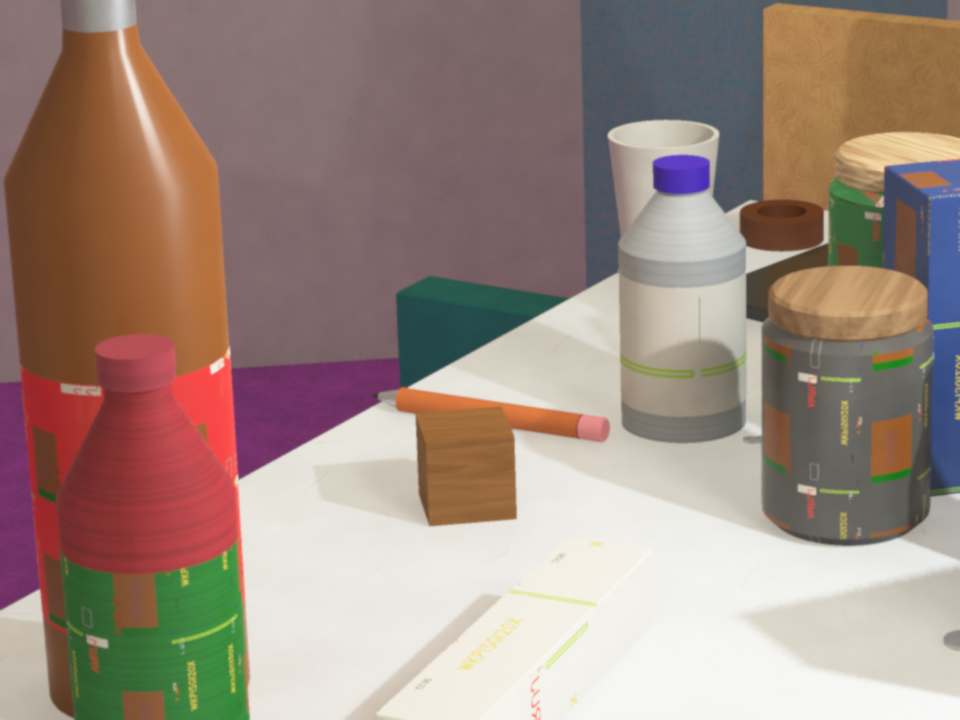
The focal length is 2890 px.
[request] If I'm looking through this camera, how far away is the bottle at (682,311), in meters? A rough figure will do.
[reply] roughly 1.5 m
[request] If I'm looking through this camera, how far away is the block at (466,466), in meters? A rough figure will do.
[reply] roughly 1.4 m
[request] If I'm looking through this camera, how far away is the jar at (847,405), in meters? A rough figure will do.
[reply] roughly 1.4 m
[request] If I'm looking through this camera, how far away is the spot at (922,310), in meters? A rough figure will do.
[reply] roughly 1.4 m
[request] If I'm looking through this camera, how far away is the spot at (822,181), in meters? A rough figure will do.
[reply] roughly 2.0 m
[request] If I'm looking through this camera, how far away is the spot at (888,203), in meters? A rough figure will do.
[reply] roughly 1.5 m
